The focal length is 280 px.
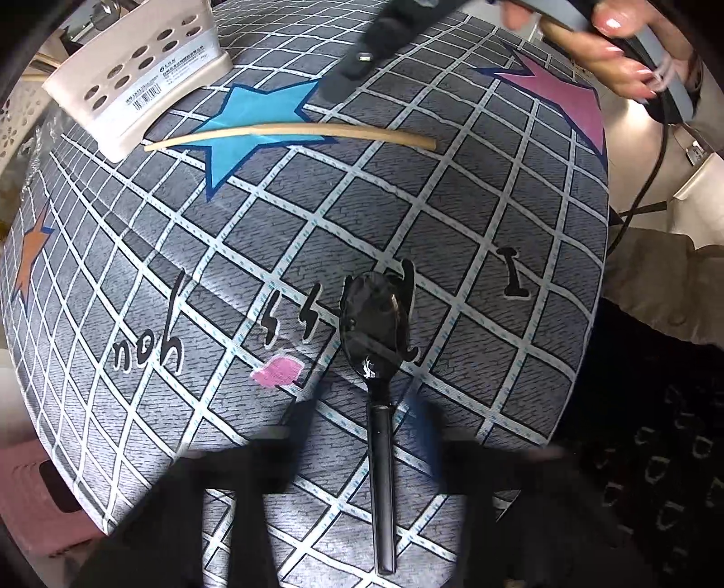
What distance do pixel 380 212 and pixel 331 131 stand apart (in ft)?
0.23

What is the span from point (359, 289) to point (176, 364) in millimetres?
108

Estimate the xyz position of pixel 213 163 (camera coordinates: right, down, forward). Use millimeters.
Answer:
(-102, -98, 150)

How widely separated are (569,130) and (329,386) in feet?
0.97

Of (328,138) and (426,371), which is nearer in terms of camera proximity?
(426,371)

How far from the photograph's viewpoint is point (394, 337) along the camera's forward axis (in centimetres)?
12.4

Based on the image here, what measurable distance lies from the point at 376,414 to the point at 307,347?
45mm

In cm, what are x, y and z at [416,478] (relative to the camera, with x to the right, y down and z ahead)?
(2.5, 8.3, 11.7)

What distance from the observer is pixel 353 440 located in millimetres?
121

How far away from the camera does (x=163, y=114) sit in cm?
16.4

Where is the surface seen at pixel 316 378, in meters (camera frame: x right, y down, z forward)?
(-0.023, 0.033, 0.127)

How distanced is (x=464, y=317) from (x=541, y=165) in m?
0.14

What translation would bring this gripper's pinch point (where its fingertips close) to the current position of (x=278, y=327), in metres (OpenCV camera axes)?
(-0.042, -0.026, 0.001)

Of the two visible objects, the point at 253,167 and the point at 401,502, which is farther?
the point at 253,167

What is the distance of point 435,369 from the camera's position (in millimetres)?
128

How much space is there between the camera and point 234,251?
138 millimetres

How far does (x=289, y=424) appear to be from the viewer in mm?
122

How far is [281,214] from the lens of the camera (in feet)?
0.47

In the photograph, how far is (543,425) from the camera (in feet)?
0.40

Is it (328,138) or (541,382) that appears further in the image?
(328,138)

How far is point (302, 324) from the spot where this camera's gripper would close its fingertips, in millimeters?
40

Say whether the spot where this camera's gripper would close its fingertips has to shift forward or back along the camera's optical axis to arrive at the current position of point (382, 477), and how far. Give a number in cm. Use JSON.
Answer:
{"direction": "back", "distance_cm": 2.0}

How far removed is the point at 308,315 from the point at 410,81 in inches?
7.99

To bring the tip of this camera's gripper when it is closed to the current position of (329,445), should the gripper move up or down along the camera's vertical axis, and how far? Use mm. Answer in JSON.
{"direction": "down", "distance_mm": 30}

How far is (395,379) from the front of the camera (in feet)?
0.42
